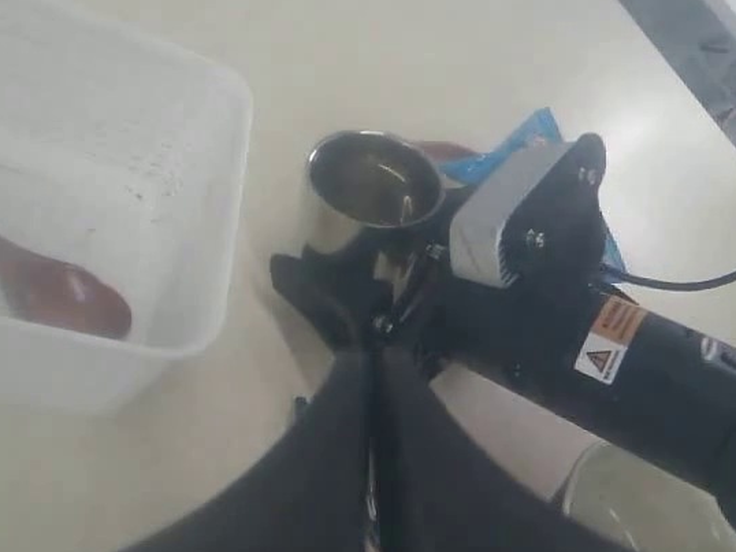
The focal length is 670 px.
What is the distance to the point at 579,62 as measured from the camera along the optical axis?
779 millimetres

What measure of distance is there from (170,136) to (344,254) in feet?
0.427

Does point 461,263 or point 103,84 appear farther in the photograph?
point 103,84

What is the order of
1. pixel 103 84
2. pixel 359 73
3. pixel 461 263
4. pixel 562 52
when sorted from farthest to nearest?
pixel 562 52 > pixel 359 73 > pixel 103 84 > pixel 461 263

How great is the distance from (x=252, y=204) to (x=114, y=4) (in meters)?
0.178

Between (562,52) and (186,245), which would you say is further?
(562,52)

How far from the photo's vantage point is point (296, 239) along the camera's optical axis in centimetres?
42.3

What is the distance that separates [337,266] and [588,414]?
133 millimetres

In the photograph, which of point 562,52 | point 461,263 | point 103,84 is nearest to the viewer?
point 461,263

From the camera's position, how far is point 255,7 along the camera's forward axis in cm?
53.6

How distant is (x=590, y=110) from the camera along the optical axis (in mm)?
720

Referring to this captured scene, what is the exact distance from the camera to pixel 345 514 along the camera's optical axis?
0.220ft

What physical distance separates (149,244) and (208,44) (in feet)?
0.618

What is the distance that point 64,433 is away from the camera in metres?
0.303

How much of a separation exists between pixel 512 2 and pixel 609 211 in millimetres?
320

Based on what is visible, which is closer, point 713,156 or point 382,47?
point 382,47

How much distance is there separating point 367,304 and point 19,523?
0.166m

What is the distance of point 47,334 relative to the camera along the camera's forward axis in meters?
0.240

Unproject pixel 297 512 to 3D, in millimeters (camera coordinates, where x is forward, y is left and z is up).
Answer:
(67, 7, -23)

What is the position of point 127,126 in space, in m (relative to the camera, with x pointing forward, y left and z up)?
(0.371, 0.132, 0.082)

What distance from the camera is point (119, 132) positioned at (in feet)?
1.229

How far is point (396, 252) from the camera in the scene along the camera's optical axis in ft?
1.042

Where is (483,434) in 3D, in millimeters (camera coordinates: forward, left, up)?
(413, -70, -95)
